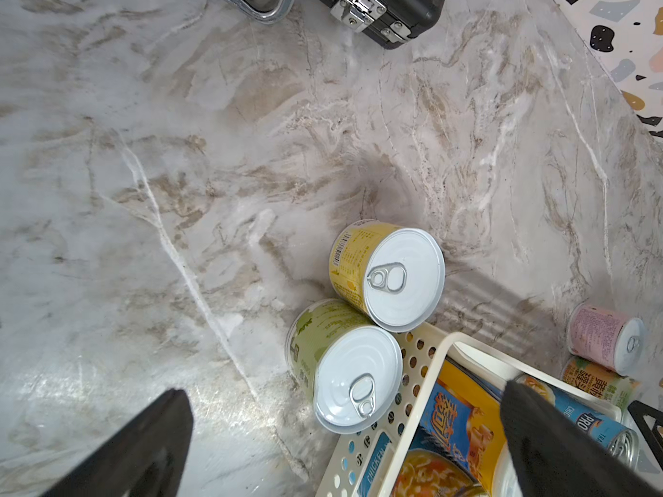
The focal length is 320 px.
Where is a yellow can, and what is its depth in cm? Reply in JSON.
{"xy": [386, 259], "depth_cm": 23.5}
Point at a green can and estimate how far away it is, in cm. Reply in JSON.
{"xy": [344, 359], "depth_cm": 22.7}
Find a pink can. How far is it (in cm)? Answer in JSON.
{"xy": [604, 333], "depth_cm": 42.7}
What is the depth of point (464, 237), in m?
0.353
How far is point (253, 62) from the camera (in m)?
0.235
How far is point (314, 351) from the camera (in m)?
0.230
